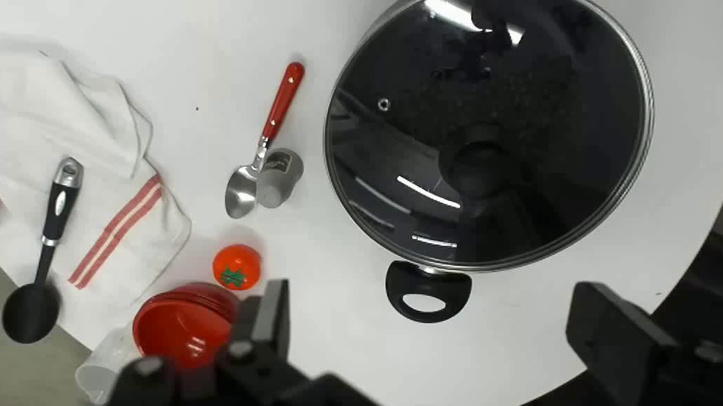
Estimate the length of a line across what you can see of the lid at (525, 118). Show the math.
Actual size ≈ 24.9 cm
Opposite edges: (324, 153), (652, 97)
Size in the image = √((652 − 324)² + (153 − 97)²) = 333 px
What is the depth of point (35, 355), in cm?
221.9
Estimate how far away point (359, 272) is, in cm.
64.6
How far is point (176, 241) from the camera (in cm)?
65.0
